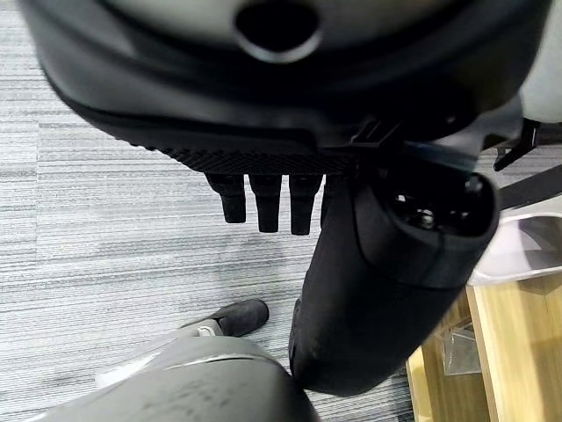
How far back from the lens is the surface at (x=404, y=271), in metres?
Estimated at 0.050 metres.
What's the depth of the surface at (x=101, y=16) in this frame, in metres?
Around 0.041 metres.
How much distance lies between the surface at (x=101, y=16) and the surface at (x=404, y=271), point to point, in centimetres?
The distance is about 6.5 centimetres.
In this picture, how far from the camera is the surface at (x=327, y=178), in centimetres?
About 8.5 centimetres from the camera.
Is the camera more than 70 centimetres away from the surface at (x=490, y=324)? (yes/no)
No.
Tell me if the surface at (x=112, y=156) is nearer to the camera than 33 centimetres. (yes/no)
No.
